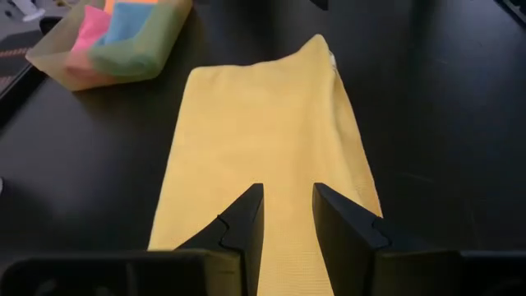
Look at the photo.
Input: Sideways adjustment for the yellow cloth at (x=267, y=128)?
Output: left 0.3 inches
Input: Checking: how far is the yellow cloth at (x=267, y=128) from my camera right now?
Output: 10.9 inches
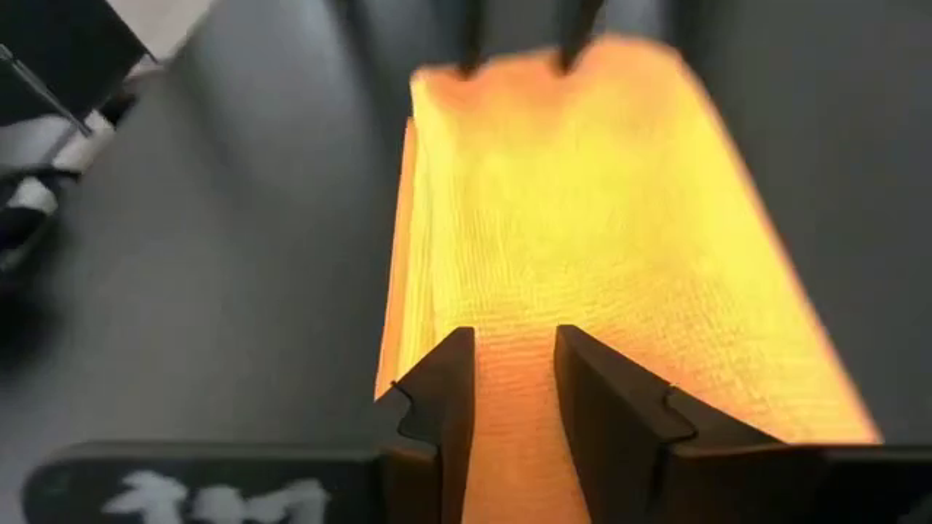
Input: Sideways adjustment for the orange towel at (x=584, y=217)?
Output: right 1.1 inches
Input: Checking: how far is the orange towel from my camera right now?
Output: 6.0 inches
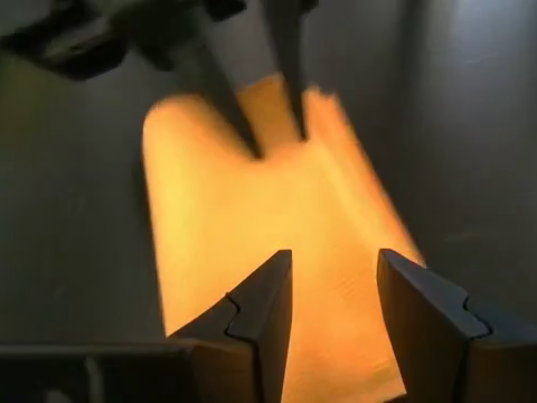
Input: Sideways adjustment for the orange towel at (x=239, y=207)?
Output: left 1.6 inches
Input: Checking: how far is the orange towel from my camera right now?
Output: 6.6 inches
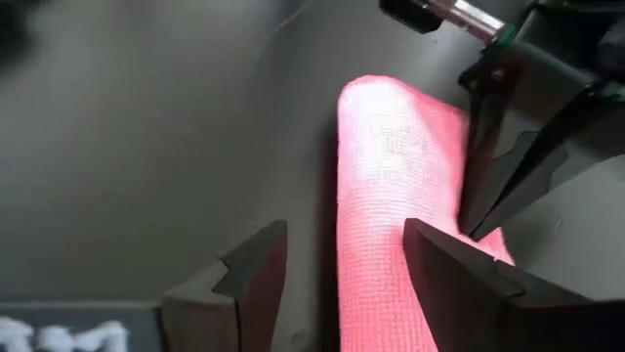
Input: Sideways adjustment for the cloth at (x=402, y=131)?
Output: right 1.1 inches
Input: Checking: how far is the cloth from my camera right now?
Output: 5.5 inches
